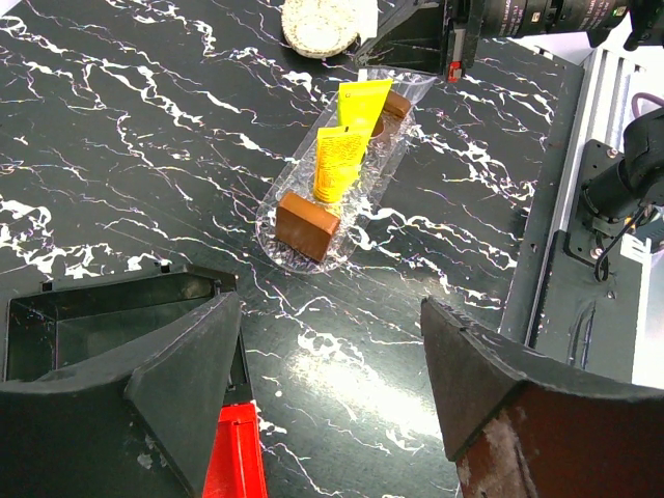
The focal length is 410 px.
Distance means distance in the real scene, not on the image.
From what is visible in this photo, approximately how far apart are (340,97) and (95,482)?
326 millimetres

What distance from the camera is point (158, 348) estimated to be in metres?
0.09

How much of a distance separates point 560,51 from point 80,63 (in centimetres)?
71.8

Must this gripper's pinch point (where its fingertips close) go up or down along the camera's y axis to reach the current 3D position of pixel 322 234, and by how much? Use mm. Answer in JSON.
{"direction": "up", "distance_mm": 36}

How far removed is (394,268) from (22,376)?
1.161 ft

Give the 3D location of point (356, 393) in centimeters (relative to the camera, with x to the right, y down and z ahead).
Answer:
(2.3, 14.1, 40.4)

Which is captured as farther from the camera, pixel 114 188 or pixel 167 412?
pixel 114 188

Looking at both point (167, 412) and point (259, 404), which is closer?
point (167, 412)

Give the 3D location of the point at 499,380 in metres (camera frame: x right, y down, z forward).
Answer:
(0.034, 0.026, 0.081)

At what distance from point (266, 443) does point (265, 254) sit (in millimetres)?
188

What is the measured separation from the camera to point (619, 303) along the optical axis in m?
0.49

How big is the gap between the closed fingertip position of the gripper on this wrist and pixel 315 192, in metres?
0.26

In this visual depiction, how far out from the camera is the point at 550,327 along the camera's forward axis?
46.6cm

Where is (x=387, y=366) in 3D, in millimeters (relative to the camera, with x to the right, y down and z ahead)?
(56, 118, 419)

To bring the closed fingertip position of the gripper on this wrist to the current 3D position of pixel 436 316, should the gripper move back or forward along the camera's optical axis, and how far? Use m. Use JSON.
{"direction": "back", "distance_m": 0.020}

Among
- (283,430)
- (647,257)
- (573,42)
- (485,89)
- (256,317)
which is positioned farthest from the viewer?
(573,42)

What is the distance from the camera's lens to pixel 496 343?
97 mm

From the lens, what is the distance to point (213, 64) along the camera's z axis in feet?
1.71

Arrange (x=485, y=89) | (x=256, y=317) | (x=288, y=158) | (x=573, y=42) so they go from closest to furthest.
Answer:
(x=256, y=317) → (x=288, y=158) → (x=485, y=89) → (x=573, y=42)

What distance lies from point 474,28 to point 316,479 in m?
0.40

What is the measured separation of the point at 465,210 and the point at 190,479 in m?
0.47

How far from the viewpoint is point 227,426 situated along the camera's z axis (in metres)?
0.35

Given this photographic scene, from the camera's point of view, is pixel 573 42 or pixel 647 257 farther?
pixel 573 42

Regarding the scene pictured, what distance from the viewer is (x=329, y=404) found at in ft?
1.30

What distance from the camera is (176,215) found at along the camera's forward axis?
44.0cm

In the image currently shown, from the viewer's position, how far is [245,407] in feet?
1.13

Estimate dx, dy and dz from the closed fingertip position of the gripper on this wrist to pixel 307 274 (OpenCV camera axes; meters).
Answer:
(-0.026, 0.004, 0.291)
